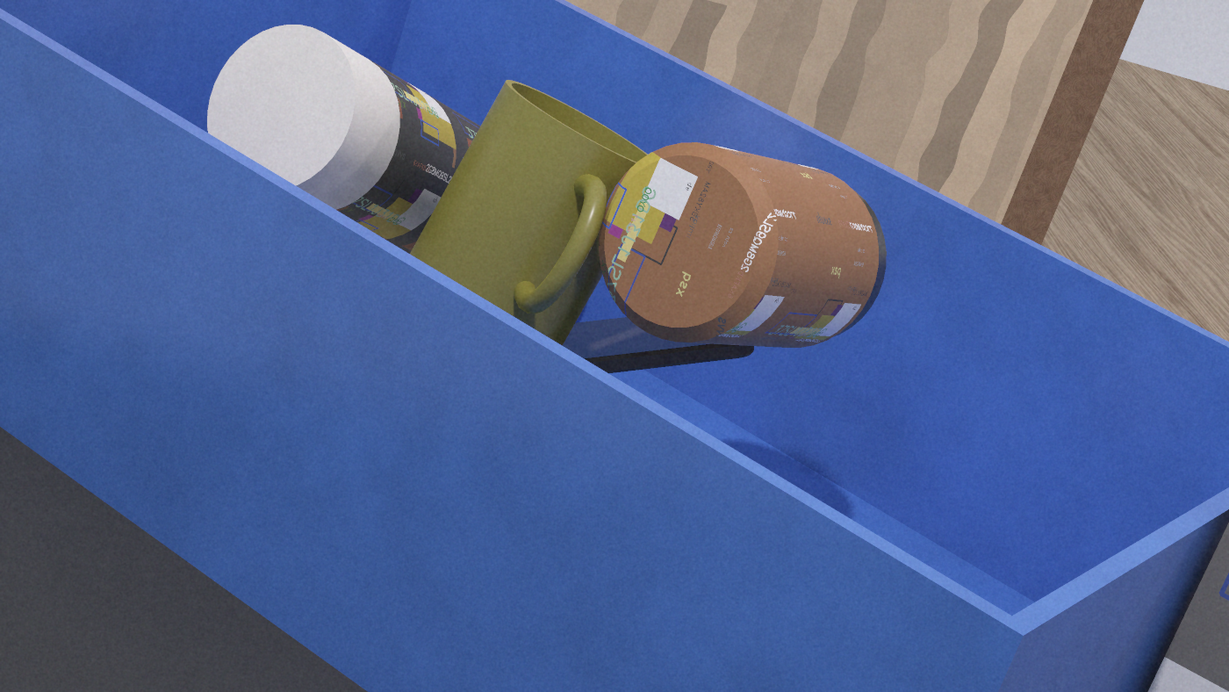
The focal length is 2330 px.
Q1. distance camera the jar at pixel column 739, row 248
(in metres) No need to be exact.
A1. About 0.96 metres.

Q2. dist the mug at pixel column 529, row 209 to the jar at pixel column 739, row 248? (in metres) No need to be exact.
A2. About 0.11 metres.

Q3. Compute the depth of the mug at pixel column 529, row 209 in camera coordinates. (in metres) No need to be exact.
A3. About 1.02 metres.

Q4. Looking at this photo, is the spot at pixel column 1, row 230 farther from the camera than the spot at pixel column 989, row 291?
A4. No.

Q5. How far does the spot at pixel column 377, row 24 sit from the spot at pixel column 1, row 230? (in metres) No need to be exact.
A5. About 0.38 metres.

Q6. Compare the depth of the spot at pixel column 377, row 24 and the spot at pixel column 36, row 191. Which is farther?
A6. The spot at pixel column 377, row 24.

